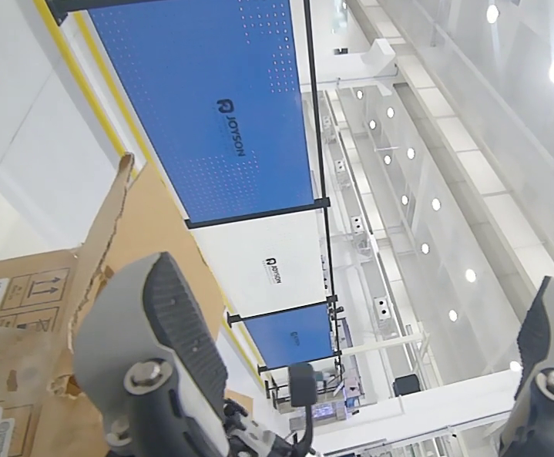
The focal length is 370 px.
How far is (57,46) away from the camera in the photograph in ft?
6.148

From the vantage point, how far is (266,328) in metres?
3.933

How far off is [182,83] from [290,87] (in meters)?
0.568

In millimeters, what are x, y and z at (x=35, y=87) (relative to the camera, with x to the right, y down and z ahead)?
(-946, -551, 1687)

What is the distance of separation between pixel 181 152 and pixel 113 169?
421mm

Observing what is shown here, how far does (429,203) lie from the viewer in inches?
288.86

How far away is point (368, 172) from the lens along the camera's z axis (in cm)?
828.1

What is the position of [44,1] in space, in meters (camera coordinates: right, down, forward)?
(-0.982, -0.957, 1.811)

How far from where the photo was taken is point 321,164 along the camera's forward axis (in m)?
2.556

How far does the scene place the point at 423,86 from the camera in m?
7.465

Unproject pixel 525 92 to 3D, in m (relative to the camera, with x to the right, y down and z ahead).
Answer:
(3.808, -2.177, 5.199)

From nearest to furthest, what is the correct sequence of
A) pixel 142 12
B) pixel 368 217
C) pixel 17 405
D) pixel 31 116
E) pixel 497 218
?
pixel 17 405, pixel 31 116, pixel 142 12, pixel 497 218, pixel 368 217

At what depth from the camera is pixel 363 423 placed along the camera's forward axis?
4.882 meters

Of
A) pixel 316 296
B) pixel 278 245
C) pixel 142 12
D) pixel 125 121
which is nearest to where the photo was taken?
pixel 142 12

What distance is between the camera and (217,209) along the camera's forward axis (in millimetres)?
2779

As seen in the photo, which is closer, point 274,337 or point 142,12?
point 142,12

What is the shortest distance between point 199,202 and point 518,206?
5430mm

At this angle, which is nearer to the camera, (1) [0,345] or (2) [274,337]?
(1) [0,345]

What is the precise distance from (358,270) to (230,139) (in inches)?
215.07

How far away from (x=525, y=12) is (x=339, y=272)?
5277mm

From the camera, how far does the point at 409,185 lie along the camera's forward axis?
307.84 inches

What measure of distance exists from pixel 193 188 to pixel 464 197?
18.433 ft

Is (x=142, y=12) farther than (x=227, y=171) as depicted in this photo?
No
